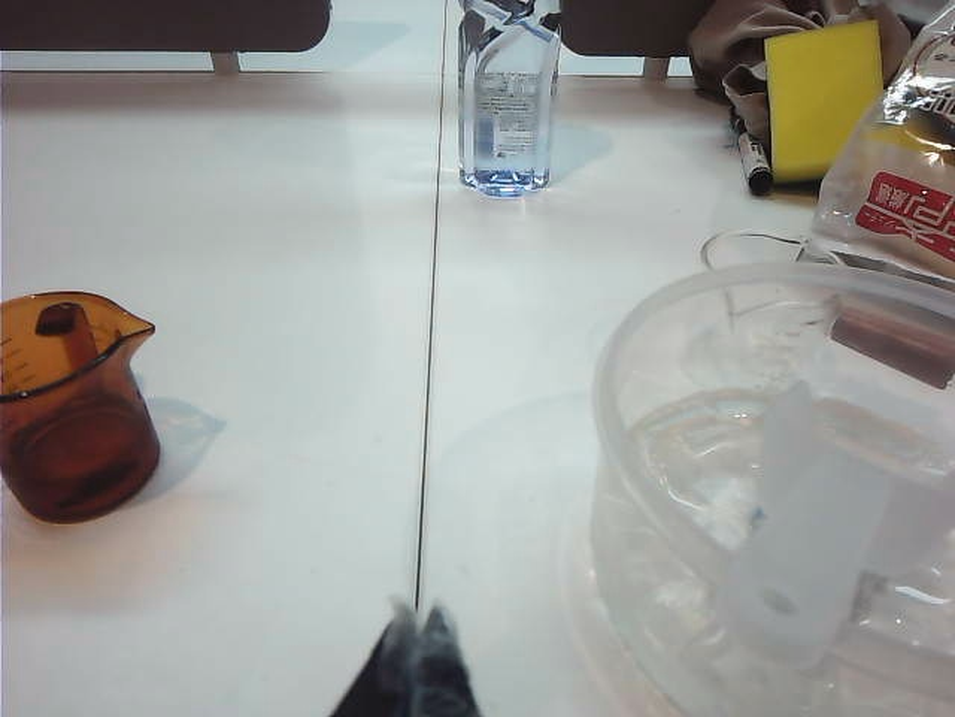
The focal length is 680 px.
Output the position of the small amber measuring cup minus the position of the fingertips, along camera axes x forward, y left, z up, in inches.
Answer:
5.0, 4.9, 0.5
